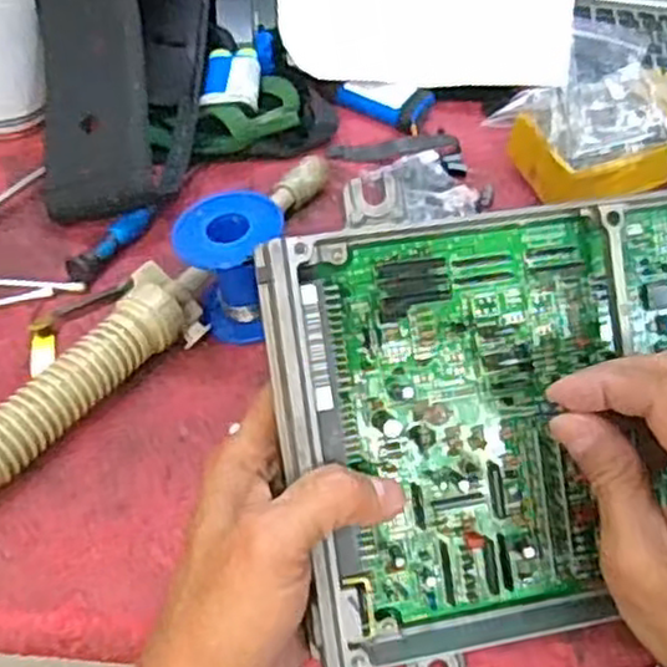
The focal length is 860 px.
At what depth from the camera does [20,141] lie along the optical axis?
55.3cm

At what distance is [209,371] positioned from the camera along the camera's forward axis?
17.19 inches

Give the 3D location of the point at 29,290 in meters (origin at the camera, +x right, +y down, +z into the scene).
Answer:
(-0.159, -0.023, 0.458)

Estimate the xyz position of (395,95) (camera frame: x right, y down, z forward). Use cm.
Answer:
(4.3, -16.4, 59.5)

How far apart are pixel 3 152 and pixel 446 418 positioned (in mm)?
354

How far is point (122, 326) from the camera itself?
0.411 meters

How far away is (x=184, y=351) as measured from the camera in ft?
1.455

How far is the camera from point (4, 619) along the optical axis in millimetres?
347

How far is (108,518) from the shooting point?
1.227ft

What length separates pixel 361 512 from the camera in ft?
0.982

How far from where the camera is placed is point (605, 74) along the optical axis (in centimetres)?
55.2

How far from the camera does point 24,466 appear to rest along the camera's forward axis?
381mm

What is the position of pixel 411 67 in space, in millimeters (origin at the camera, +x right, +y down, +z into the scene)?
(55, -184, 598)

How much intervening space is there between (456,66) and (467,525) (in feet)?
1.209
